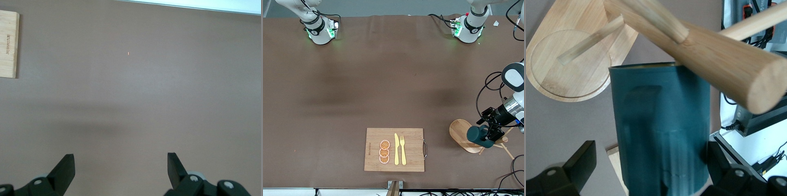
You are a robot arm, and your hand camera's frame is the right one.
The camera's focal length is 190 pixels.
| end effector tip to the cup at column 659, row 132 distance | 6.1cm |
